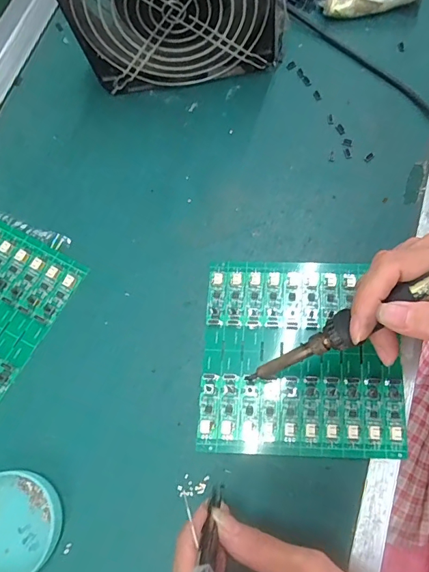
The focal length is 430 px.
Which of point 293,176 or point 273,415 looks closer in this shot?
point 273,415

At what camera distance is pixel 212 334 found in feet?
1.041

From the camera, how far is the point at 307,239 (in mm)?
330

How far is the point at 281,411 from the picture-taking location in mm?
293

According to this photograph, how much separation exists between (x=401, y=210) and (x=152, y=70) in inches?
9.18

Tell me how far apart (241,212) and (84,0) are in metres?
0.179

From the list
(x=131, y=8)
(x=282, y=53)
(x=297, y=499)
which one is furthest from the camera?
(x=282, y=53)

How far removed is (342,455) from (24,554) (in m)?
0.209

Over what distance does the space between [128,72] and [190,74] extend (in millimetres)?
51

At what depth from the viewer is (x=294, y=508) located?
279 millimetres

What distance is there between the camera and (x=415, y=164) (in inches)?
13.18

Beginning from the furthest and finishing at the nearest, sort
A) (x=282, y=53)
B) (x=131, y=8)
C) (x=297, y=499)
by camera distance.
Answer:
(x=282, y=53)
(x=131, y=8)
(x=297, y=499)

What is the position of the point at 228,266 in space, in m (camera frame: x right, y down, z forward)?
(0.012, -0.015, 0.330)

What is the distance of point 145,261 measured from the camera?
342 mm

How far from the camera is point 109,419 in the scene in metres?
0.311

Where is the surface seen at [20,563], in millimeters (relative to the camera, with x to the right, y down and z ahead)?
(-117, 171, 288)

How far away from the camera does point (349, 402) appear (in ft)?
0.943

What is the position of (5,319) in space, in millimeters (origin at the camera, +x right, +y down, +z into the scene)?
(-150, 24, 339)

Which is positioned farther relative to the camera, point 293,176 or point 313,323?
point 293,176

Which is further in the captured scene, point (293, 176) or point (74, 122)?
point (74, 122)

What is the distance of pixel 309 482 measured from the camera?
0.282 m

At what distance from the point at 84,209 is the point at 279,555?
11.09 inches

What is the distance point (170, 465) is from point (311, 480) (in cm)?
9.4
